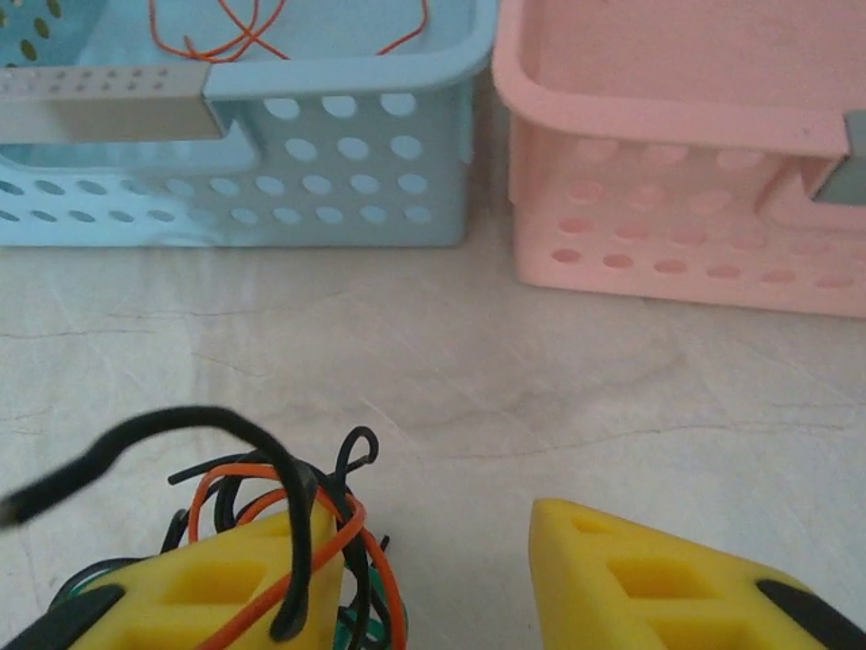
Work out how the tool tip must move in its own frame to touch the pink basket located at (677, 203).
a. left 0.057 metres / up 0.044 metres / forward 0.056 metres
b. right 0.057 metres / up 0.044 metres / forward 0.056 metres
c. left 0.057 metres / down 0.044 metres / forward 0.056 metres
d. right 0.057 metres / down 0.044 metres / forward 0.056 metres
b
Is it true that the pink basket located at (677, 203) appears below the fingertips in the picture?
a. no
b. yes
a
